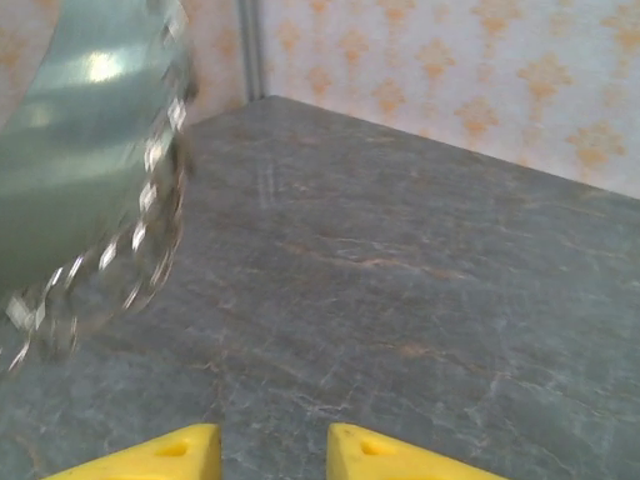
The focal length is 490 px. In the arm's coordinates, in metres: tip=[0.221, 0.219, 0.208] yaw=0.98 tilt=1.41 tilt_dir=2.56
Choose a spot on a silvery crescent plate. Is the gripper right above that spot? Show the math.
Silvery crescent plate: at (64, 204)
Going straight down, the gripper lands: below the picture
Offset right in the picture ≈ -0.055 m
Offset up in the picture ≈ 0.063 m
Picture right, in the arm's axes = (cos(yaw), sin(yaw)) = (cos(0.98), sin(0.98)) = (0.557, 0.830)
Picture up, in the arm's axes = (-sin(yaw), cos(yaw)) = (-0.830, 0.557)
Move = offset right × picture right + offset up × picture up = -0.055 × (0.557, 0.830) + 0.063 × (-0.830, 0.557) = (-0.083, -0.011) m
Goal = tip + move = (0.221, 0.219) + (-0.083, -0.011) = (0.138, 0.208) m
Length of the move = √((-0.083)² + (-0.011)²) = 0.084 m
Lined up (within 0.02 m)? 0.084 ≥ 0.02, so no
